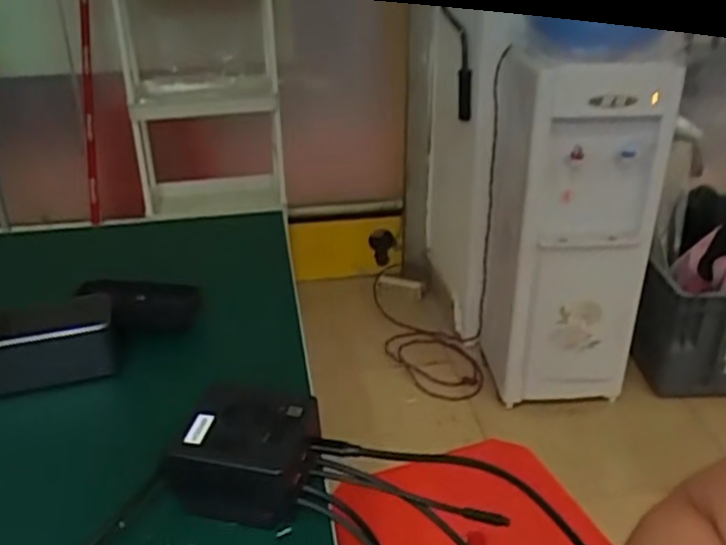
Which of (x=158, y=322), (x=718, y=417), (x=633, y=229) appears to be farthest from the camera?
(x=718, y=417)

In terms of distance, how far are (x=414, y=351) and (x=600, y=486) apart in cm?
61.6

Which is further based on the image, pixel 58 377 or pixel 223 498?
pixel 58 377

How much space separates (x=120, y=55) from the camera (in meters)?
1.602

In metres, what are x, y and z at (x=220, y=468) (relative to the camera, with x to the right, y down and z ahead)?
(-0.085, 0.116, 0.430)

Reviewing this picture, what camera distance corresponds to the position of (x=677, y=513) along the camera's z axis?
36.1 cm

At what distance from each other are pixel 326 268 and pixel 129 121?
1274mm

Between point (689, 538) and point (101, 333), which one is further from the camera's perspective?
point (101, 333)

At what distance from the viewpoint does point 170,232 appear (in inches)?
42.28

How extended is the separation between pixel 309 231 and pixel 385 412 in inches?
37.26

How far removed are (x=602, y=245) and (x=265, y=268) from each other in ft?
2.748

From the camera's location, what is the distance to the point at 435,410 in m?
1.850

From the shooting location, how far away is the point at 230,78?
195.8 centimetres

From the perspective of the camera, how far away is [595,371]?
1809 millimetres

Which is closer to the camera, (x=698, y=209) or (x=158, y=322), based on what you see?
(x=158, y=322)

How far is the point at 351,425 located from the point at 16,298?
34.90 inches

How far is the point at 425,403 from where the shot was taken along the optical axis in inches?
73.15

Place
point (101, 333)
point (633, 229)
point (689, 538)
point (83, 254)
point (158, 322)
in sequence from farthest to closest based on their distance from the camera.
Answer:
point (633, 229), point (83, 254), point (158, 322), point (101, 333), point (689, 538)

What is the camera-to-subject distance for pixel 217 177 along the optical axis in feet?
7.375

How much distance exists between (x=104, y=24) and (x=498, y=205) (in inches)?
40.31

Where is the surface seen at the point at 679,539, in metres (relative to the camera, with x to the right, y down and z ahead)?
(0.148, 0.125, 0.339)

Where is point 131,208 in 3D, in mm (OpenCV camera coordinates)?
(-701, -193, 2198)

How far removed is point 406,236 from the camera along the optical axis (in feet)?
8.111
